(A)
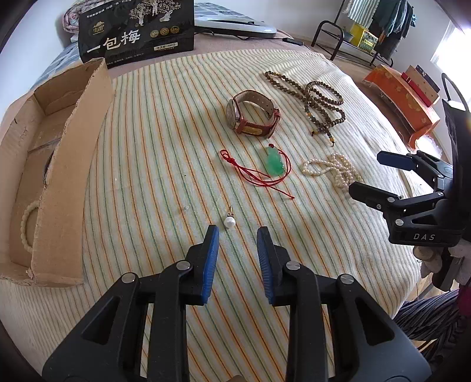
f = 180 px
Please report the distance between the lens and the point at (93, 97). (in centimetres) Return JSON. {"estimate_cm": 12.8}
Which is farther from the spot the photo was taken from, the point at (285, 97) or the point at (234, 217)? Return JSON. {"estimate": "point at (285, 97)"}
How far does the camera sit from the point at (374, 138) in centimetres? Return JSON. {"estimate_cm": 23.4}
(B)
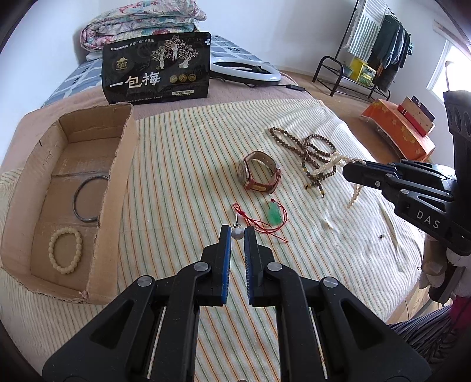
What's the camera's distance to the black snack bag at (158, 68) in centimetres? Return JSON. {"estimate_cm": 29.0}
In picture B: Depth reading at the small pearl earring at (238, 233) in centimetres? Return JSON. {"estimate_cm": 12.4}
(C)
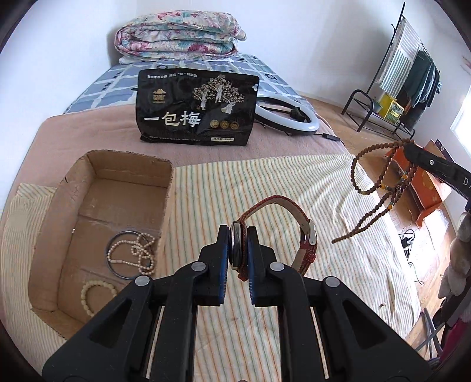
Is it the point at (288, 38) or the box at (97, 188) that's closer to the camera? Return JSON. {"estimate": "box at (97, 188)"}
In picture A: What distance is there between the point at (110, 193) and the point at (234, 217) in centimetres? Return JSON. {"estimate_cm": 11.4}
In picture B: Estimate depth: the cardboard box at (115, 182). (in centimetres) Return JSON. {"estimate_cm": 15.7}
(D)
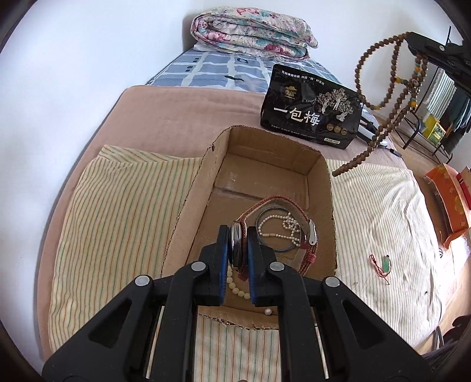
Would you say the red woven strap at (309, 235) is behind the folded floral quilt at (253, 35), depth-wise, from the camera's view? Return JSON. {"estimate": false}
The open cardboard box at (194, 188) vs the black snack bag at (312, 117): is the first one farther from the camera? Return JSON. {"estimate": false}
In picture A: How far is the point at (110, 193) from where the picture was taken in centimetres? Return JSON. {"estimate_cm": 13.5}
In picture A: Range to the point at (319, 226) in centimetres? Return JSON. {"estimate_cm": 15.0}
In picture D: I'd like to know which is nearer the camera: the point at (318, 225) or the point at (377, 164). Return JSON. {"estimate": "point at (318, 225)"}
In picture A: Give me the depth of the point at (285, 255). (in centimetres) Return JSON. {"estimate_cm": 8.6}
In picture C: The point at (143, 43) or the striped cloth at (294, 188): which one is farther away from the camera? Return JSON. {"estimate": "point at (143, 43)"}
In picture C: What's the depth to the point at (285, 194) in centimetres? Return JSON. {"estimate_cm": 31.9}
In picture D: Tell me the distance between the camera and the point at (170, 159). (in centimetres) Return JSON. {"estimate_cm": 29.4}
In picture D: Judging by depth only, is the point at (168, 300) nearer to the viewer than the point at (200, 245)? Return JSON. {"estimate": true}
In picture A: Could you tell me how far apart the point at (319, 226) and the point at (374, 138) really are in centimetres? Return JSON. {"estimate_cm": 21.7}
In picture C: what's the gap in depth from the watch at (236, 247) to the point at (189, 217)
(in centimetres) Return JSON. {"estimate_cm": 15.6}
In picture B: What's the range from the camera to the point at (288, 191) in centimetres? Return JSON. {"estimate_cm": 25.0}
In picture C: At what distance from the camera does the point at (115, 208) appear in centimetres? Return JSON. {"estimate_cm": 22.9}
